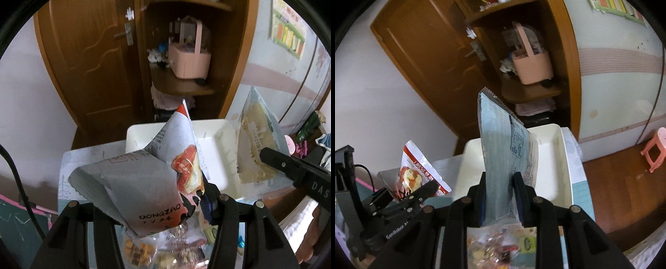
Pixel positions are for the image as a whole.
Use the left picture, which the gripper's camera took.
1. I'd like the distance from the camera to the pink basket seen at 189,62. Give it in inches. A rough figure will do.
19
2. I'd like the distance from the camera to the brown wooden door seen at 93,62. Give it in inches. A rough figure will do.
30
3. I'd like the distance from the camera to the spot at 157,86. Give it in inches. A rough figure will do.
21
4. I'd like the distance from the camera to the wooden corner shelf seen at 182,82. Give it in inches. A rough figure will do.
22
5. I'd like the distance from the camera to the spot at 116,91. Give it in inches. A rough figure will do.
41
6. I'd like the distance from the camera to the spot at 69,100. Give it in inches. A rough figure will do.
38
